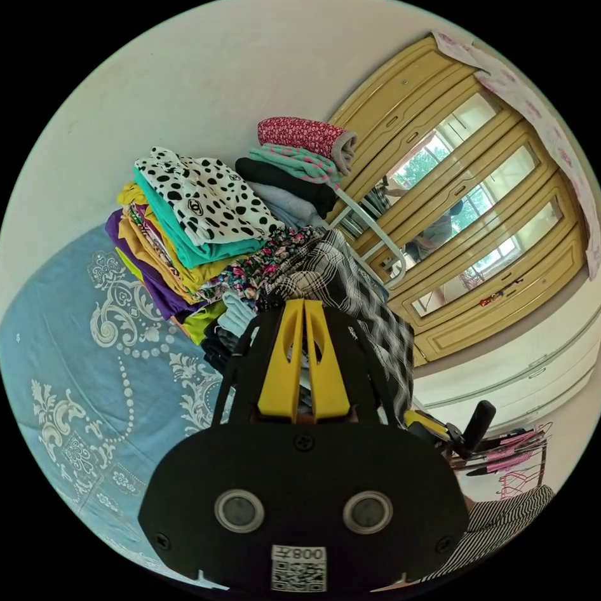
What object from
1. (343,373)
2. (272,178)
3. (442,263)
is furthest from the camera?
(442,263)

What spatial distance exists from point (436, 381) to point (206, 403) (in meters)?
1.90

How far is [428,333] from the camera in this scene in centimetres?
125.8

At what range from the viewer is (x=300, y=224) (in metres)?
0.57

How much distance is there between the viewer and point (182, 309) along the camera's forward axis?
0.999 ft

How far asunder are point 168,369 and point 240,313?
287mm

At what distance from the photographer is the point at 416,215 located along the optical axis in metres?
0.91

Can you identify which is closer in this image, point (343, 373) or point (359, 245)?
point (343, 373)

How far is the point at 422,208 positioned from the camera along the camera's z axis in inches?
34.25

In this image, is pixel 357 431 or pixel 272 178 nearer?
pixel 357 431

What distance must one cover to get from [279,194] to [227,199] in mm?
211

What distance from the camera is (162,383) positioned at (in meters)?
0.29

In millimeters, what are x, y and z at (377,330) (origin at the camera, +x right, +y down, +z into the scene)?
(124, 47, 273)

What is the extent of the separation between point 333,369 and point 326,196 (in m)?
0.60

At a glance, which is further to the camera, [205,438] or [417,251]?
[417,251]

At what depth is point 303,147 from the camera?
44.7cm

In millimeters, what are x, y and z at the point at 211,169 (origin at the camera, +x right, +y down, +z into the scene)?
(-227, -333, 353)

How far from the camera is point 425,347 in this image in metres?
1.32

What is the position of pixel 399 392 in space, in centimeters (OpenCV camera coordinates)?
(16.1, 14.8, 24.2)

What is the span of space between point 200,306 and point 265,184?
443 millimetres

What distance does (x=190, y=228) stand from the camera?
0.811 ft

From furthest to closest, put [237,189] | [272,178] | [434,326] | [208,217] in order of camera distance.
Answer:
[434,326]
[272,178]
[237,189]
[208,217]

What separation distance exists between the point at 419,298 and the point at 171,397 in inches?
59.32
